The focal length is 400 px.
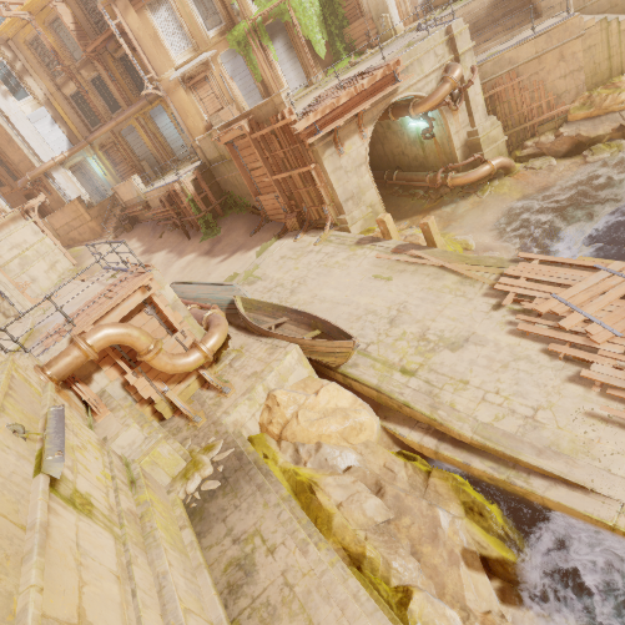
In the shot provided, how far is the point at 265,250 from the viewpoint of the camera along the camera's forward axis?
18023 millimetres

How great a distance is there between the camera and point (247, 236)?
19.9 metres

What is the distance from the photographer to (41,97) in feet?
97.6

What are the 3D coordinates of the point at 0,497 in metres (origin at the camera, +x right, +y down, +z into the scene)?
(-3.20, 1.89, 3.79)

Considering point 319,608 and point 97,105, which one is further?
point 97,105

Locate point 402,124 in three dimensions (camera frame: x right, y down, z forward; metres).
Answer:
(4.30, -9.15, 20.32)

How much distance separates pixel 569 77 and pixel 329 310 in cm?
1414

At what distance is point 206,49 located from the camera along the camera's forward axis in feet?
76.1

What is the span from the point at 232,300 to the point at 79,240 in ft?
86.4

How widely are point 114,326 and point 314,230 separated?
10.9 metres

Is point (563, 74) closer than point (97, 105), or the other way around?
point (563, 74)

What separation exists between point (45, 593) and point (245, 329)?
9551 mm

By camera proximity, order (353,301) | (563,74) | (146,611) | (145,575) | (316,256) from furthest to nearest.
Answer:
(563,74), (316,256), (353,301), (145,575), (146,611)

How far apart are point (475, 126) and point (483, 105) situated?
0.84 metres

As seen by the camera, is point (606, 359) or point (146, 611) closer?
point (146, 611)

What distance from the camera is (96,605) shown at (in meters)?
3.89

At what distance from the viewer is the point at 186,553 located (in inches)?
257

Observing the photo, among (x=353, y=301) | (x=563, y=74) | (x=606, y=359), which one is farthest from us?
(x=563, y=74)

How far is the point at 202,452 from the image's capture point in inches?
344

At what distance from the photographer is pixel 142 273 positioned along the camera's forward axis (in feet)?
34.0

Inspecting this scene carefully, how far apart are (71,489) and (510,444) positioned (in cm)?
800

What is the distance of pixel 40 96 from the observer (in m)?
29.7

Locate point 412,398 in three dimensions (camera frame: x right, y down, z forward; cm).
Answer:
(239, 211, 982)
